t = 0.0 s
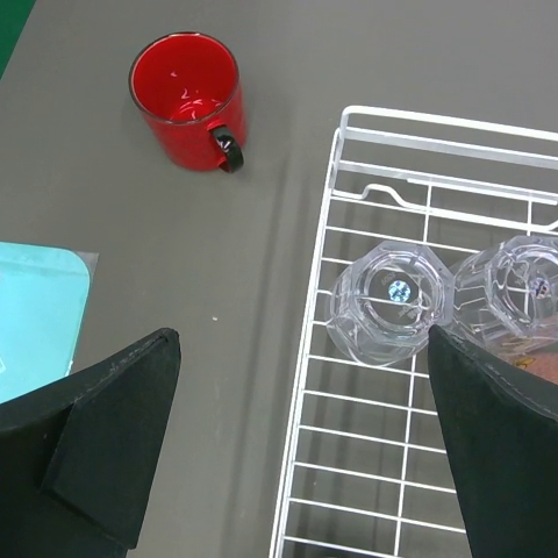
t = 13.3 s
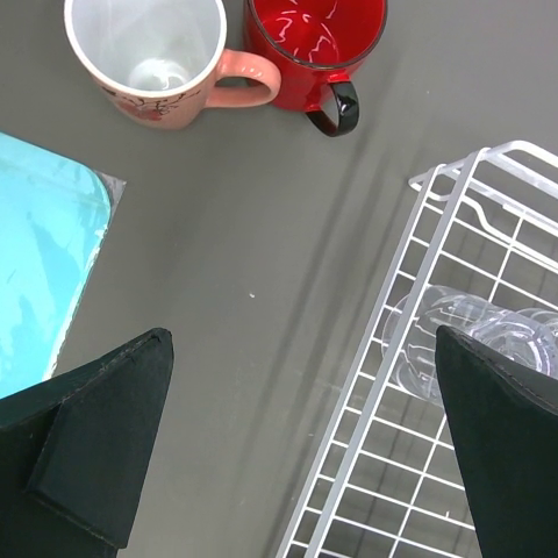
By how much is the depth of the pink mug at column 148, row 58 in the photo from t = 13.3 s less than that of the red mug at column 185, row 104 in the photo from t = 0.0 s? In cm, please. 11.4 cm
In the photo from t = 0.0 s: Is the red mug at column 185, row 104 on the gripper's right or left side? Left
